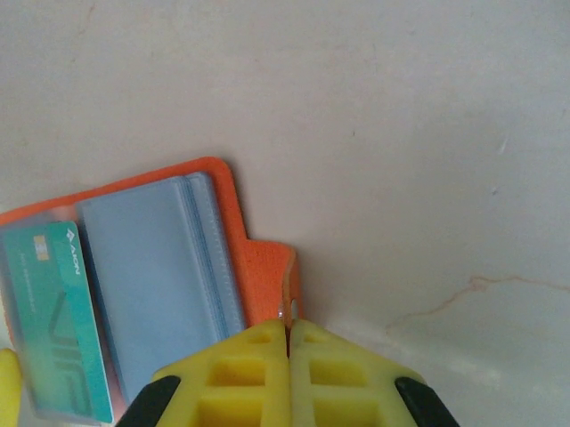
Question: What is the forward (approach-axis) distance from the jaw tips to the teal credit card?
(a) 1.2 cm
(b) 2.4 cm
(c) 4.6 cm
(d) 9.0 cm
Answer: (c) 4.6 cm

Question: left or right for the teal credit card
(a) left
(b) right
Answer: (a) left

